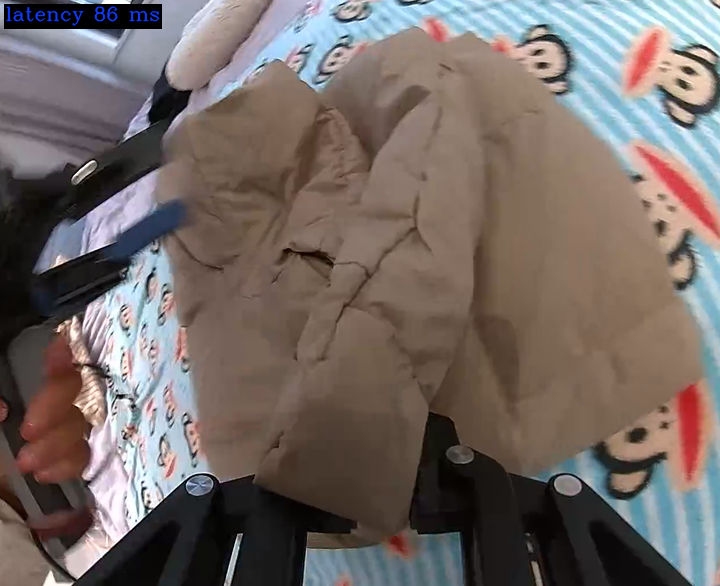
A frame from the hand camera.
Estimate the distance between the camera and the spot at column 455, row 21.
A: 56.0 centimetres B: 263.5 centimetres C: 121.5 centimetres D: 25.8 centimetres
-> D
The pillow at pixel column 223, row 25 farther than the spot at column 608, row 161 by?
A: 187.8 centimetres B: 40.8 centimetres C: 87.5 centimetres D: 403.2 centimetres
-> B
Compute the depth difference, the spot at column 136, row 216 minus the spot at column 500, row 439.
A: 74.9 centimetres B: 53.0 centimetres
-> A
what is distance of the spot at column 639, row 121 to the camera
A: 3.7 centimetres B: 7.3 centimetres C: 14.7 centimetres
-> C
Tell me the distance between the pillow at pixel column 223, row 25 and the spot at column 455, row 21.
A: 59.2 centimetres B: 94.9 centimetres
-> A
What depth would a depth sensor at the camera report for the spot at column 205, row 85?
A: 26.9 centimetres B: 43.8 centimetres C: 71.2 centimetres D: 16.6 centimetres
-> C
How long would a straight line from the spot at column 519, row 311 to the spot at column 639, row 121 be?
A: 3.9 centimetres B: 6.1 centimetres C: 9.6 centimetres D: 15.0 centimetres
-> D
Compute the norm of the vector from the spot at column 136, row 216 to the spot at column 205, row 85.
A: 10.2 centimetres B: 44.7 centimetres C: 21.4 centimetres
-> B
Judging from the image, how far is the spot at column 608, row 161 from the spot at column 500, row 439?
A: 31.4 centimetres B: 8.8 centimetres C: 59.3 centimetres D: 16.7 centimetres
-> D
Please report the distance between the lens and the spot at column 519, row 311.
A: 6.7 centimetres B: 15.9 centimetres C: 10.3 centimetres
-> B
